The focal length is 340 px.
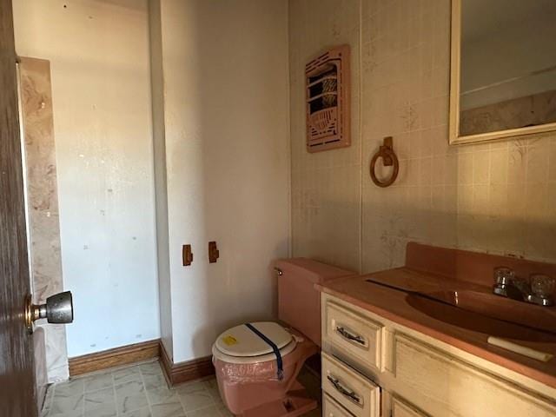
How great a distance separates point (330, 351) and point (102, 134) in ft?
6.08

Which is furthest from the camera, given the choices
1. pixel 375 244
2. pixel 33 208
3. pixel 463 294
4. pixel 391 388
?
pixel 33 208

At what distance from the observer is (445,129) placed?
1250 mm

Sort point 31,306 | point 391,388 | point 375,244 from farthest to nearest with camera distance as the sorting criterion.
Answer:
point 375,244
point 391,388
point 31,306

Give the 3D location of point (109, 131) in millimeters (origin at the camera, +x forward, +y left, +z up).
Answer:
(2119, 1059, 484)

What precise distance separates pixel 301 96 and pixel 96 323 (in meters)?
1.94

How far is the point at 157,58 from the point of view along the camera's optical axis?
6.53 feet

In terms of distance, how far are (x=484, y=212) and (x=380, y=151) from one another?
51 cm

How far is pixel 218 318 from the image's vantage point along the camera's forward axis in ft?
6.88

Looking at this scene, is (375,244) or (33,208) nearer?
(375,244)

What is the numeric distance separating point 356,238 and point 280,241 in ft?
2.31

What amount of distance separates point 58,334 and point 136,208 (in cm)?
87

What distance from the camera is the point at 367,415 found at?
3.17ft

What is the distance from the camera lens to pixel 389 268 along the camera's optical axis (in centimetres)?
151

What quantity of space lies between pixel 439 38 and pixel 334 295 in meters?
1.02

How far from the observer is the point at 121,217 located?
7.13 ft

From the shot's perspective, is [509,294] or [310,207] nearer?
[509,294]

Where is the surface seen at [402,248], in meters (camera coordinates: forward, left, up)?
(1.45, -0.54, -0.17)

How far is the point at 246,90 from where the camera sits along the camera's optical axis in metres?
2.11

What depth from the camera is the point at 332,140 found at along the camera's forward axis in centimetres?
179

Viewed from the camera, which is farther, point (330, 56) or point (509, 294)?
point (330, 56)

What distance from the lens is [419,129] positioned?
135cm

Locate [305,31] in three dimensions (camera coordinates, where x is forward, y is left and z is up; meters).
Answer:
(2.03, -0.16, 1.07)
